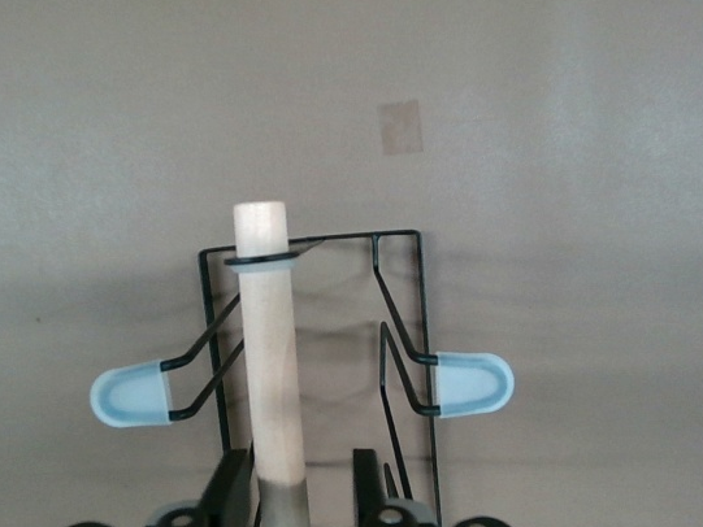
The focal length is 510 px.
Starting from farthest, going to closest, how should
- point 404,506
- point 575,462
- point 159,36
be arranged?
point 575,462 > point 159,36 > point 404,506

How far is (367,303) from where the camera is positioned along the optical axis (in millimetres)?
306

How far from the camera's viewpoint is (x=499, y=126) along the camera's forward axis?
0.980 feet

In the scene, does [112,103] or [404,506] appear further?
[112,103]

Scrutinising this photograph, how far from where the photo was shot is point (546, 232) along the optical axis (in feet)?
0.996

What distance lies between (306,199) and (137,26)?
0.140 metres

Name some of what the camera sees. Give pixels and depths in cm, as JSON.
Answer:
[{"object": "rod", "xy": [264, 347], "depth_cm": 13.1}]

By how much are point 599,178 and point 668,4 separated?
10.1 centimetres

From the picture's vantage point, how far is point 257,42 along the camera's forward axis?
0.965 ft

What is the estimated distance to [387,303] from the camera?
0.300m

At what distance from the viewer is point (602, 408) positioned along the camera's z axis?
0.312 metres

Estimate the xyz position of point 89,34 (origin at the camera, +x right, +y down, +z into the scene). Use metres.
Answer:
(-0.154, -0.134, 0.293)

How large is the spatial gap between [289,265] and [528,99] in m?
0.226

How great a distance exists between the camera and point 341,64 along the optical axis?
295 millimetres

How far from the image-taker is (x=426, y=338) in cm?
30.6

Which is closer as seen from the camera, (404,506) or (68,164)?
(404,506)

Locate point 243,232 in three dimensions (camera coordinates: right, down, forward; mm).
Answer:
(-27, -8, 127)

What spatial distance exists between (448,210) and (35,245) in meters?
0.253
